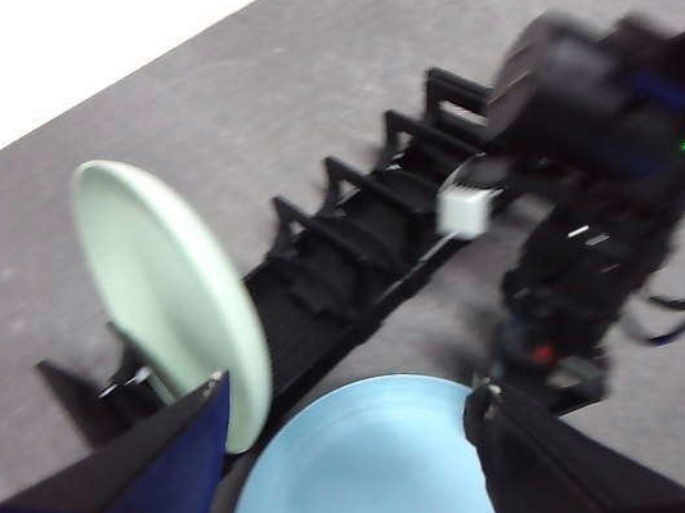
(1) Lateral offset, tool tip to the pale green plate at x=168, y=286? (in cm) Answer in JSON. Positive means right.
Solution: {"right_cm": -12.7}
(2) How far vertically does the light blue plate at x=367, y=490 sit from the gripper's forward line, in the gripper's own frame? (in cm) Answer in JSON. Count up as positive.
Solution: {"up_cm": -19.9}
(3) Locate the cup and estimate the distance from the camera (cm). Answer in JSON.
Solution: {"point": null, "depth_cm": null}
